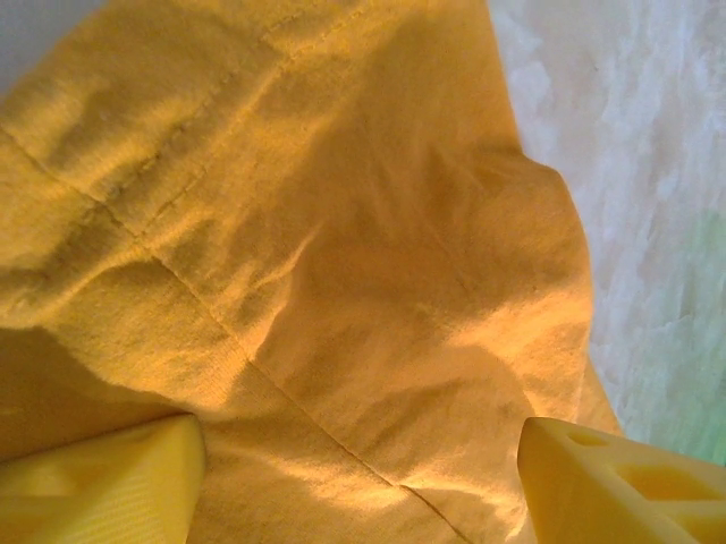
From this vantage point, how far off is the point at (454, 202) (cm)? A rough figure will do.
The point at (454, 202) sits about 12 cm away.
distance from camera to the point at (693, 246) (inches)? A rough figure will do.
I'd say 11 in.
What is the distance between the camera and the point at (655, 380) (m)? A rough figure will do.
Looks like 0.28 m.
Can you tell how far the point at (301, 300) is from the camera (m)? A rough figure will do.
It's roughly 0.10 m from the lens.
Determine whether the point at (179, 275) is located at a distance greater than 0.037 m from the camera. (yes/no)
Yes.
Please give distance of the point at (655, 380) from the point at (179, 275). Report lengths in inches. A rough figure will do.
It comes to 12 in.
